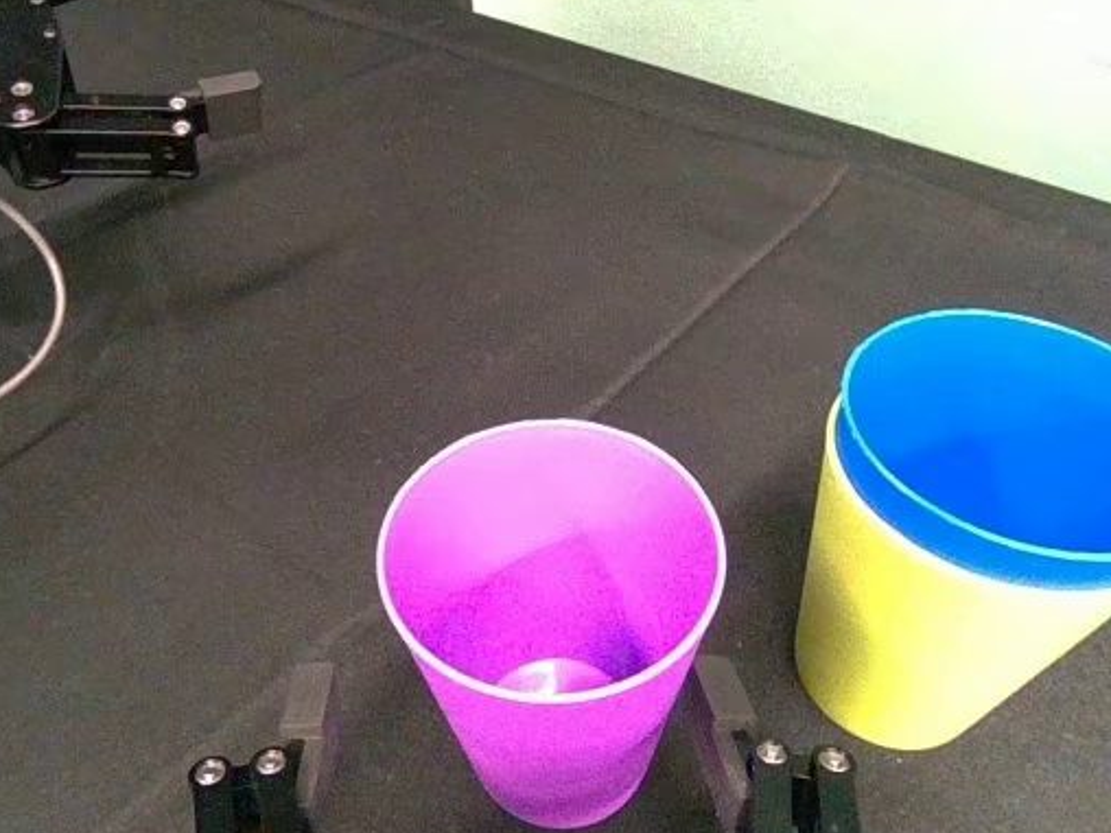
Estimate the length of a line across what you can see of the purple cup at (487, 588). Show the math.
Physical span ≈ 6.2 cm
Edges: (379, 542), (685, 673)
Apparent span = √((685 - 379)² + (673 - 542)²) = 333 px
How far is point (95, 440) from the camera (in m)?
0.30
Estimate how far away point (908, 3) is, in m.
0.62
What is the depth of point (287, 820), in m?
0.14
